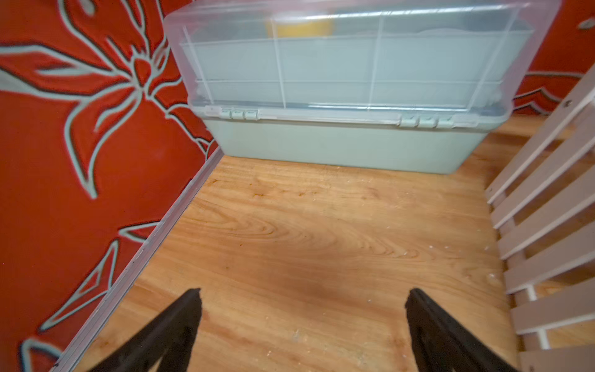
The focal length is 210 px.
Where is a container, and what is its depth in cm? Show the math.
Pixel: (385, 83)
Opposite edges: (185, 86), (517, 86)
Apparent size = 517 - 185 = 332 px
Real size ~ 40.6 cm
Depth = focal length * real size / apparent size = 210 * 40.6 / 332 = 25.7 cm
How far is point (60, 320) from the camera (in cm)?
26.2
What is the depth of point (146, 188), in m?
0.346
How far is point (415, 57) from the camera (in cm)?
22.0
